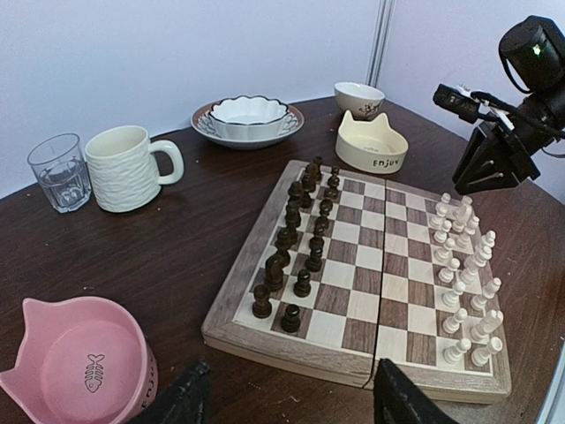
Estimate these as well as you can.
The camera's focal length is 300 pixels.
**To point the jaws dead-on at the pink cat-shaped bowl at (85, 368), how much should they move horizontally and vertically in the gripper's own frame, in inches?**
Left: 7.1 in, down: 4.4 in.

**Is the cream mug at (126, 180) beyond where the jaws end up after a 19 in advance along their pointing direction? Write 1 for yes and 0 for no.**
0

**Operator check: the cream mug at (126, 180) left or right of TCP?**
Left.

**Is the fingertip distance to the cream cat-eared bowl at (383, 155) shorter than 12 in? Write 1 for yes and 0 for no.**
0

